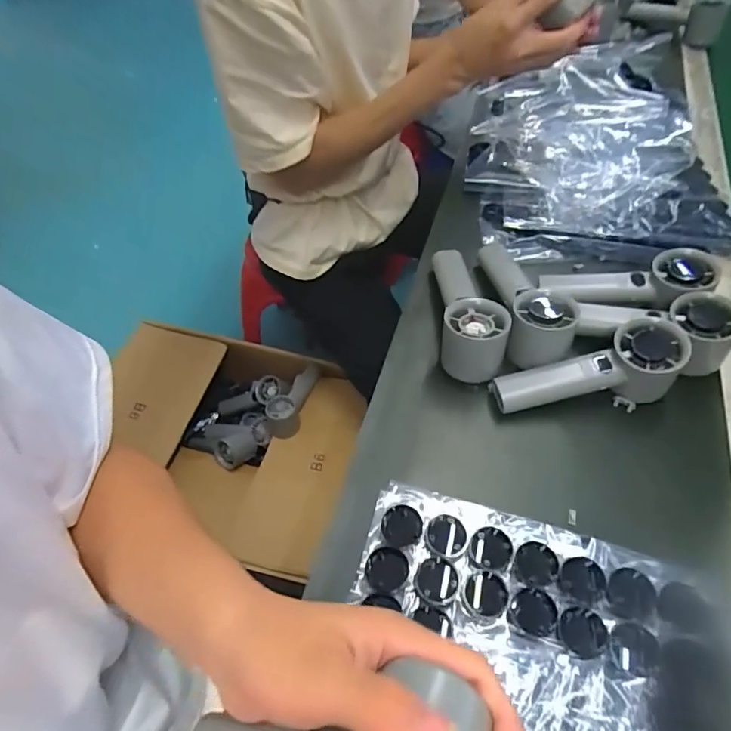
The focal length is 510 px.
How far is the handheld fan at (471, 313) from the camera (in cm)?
48.2
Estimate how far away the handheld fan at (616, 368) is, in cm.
44.8
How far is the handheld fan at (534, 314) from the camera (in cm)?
50.0
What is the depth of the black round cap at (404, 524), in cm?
37.5
